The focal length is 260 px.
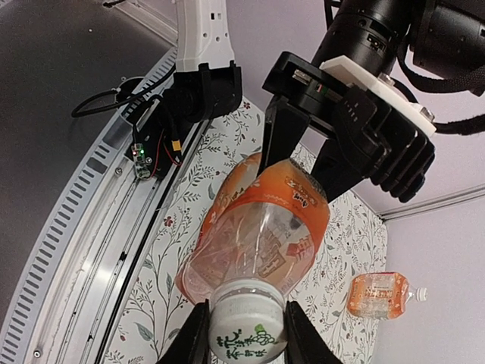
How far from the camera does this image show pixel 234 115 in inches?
19.87

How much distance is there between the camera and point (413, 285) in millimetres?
632

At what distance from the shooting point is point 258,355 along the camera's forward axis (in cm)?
7.6

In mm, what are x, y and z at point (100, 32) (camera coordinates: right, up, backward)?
(-258, 267, -363)

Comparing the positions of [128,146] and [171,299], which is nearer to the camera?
[171,299]

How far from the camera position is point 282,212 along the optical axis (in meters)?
0.126

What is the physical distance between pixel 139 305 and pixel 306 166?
0.461 metres

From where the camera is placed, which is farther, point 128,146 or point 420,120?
point 128,146

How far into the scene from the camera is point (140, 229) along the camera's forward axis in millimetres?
335

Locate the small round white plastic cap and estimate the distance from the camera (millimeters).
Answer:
(243,328), 75 millimeters

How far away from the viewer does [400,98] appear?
78 mm

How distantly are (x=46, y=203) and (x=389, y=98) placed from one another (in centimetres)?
36.1

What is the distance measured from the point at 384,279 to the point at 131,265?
0.546 m

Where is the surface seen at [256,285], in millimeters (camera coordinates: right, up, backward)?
(5, -38, -89)

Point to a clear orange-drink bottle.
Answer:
(262,227)

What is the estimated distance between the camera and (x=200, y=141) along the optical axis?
17.20 inches

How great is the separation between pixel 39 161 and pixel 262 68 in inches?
18.07

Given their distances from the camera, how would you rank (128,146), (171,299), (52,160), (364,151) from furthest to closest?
(128,146), (171,299), (52,160), (364,151)

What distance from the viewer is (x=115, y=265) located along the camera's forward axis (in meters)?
0.299
